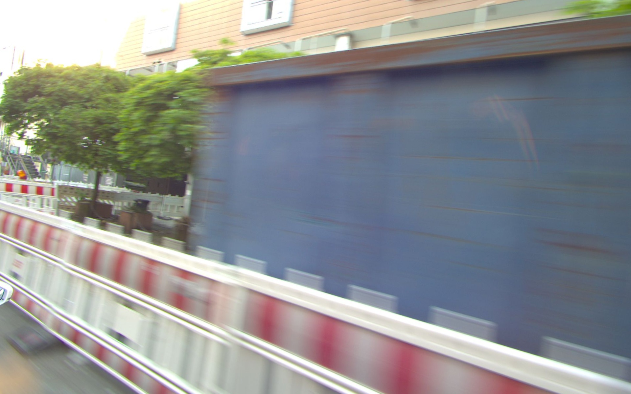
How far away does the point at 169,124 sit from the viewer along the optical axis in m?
5.45

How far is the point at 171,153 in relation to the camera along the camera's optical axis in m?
5.72

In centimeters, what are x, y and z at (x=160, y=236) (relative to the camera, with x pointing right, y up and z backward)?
(-476, -91, -989)

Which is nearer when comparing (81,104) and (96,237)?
(96,237)

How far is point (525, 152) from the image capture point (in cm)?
137

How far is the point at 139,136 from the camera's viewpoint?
6.55m

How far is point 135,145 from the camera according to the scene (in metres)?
6.59

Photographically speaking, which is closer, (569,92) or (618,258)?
(618,258)

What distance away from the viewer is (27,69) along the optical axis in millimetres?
10436

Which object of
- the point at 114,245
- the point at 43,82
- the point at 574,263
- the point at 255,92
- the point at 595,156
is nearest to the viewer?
the point at 595,156

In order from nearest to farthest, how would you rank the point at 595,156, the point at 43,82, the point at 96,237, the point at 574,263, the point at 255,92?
the point at 595,156 < the point at 574,263 < the point at 255,92 < the point at 96,237 < the point at 43,82

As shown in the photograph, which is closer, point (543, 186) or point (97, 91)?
point (543, 186)

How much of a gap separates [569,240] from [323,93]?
4.05 ft

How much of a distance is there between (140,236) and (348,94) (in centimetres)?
970

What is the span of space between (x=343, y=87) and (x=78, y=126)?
1032 cm

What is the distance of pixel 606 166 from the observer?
1232mm

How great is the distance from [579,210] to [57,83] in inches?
494

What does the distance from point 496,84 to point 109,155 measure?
10250 mm

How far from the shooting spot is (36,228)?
11.4 ft

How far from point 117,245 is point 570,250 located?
8680 mm

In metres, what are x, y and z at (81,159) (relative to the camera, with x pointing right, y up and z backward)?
(-8.02, 1.52, -11.05)

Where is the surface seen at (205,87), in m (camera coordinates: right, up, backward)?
(-0.73, 0.75, -2.12)

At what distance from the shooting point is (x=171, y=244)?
8.80 metres
